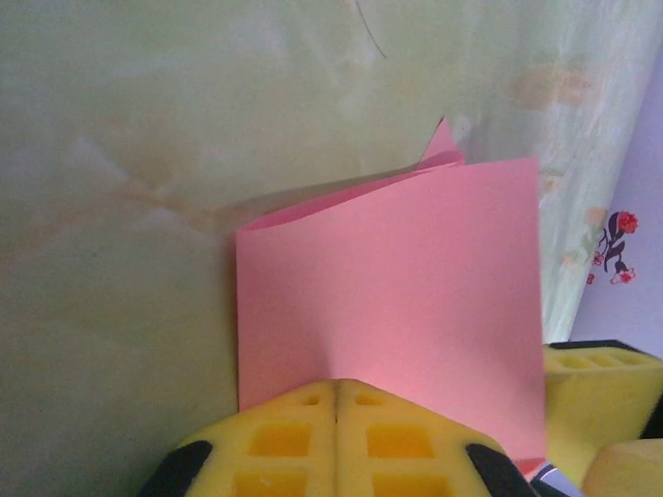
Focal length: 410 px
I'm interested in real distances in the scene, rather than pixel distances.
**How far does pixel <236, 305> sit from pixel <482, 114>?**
roughly 97 millimeters

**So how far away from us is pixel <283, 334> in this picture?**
roughly 75 millimeters

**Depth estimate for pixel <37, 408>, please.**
roughly 47 millimeters

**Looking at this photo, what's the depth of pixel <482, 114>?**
roughly 123 millimeters

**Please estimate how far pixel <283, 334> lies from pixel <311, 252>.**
roughly 16 millimeters

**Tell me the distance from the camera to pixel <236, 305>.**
roughly 67 millimeters

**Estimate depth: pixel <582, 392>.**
roughly 134 millimeters

